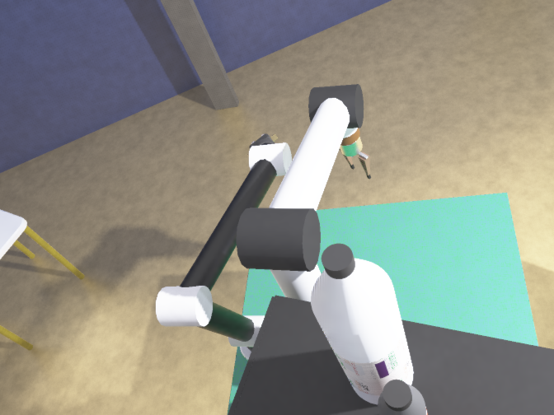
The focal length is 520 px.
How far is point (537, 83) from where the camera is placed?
2.448 meters

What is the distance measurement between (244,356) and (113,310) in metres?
1.217

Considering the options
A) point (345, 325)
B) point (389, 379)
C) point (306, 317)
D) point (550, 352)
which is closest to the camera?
point (345, 325)

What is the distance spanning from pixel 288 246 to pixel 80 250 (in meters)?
2.111

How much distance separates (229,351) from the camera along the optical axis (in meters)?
2.078

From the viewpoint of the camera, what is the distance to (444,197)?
2219mm

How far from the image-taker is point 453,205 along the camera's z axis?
4.809 ft

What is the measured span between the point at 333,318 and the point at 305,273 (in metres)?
0.372

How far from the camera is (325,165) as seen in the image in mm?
1005

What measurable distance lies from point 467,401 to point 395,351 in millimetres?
164

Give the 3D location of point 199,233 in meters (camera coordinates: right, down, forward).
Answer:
(-0.371, 0.124, 2.494)

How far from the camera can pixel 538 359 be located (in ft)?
2.214

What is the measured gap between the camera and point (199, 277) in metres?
1.000

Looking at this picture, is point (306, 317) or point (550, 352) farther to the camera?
point (306, 317)

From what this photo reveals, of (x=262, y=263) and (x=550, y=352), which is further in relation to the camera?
(x=262, y=263)

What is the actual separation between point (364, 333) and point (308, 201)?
40.8 cm

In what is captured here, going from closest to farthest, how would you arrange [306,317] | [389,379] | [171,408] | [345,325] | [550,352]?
[345,325] < [389,379] < [550,352] < [306,317] < [171,408]

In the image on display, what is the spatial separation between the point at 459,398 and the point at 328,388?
0.571ft

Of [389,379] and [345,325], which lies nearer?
[345,325]

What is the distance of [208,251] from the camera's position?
1034 mm

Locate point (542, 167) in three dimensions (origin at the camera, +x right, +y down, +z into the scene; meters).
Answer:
(1.109, -0.167, 2.167)

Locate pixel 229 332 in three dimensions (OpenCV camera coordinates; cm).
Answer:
(-10.4, 27.4, 114.7)

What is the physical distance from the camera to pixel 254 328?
49.41 inches
